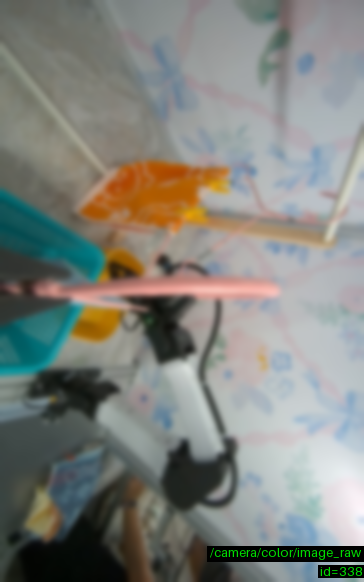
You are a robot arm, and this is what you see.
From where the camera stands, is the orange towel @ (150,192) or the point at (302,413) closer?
the orange towel @ (150,192)
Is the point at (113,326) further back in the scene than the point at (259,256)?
no
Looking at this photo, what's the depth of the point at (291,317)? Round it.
27 inches
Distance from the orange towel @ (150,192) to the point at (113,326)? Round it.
15 inches
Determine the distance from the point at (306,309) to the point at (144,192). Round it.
24 inches
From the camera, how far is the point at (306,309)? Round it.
27 inches
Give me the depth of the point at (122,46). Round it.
17 inches
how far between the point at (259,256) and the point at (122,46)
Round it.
27 inches
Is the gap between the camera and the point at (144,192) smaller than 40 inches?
yes
